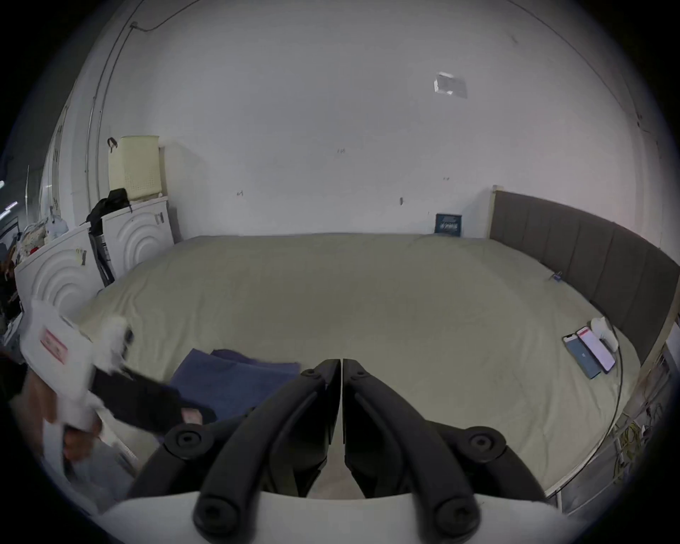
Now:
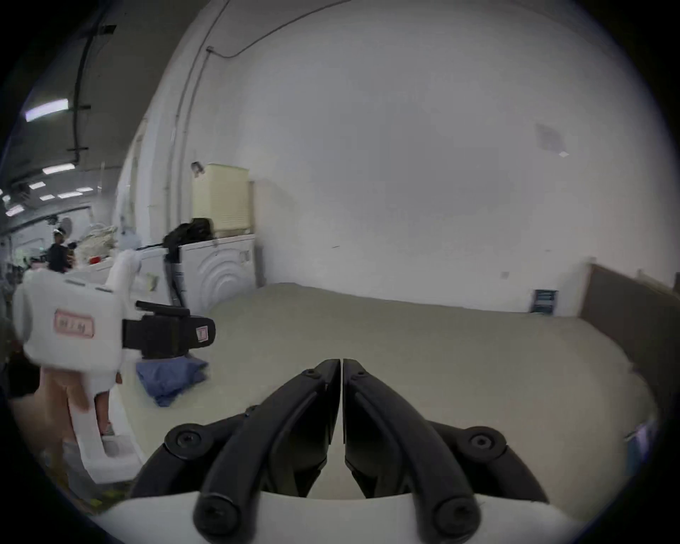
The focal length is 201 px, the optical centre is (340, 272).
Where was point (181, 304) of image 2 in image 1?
[108, 272]
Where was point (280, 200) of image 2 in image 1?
[188, 159]
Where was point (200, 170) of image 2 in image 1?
[114, 145]
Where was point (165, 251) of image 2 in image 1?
[88, 224]
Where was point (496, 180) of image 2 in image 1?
[387, 115]
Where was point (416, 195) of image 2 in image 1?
[309, 134]
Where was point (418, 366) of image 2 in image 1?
[302, 270]
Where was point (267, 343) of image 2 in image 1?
[176, 278]
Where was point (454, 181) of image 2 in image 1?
[345, 118]
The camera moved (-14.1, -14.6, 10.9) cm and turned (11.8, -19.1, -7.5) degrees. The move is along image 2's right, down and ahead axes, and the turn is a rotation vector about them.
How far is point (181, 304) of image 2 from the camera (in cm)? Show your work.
In image 1: (108, 272)
Lens distortion: too large to triangulate
Estimated depth ≈ 89.7 cm
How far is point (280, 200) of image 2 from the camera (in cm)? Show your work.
In image 1: (188, 159)
Lens distortion: too large to triangulate
Estimated depth ≈ 129.2 cm
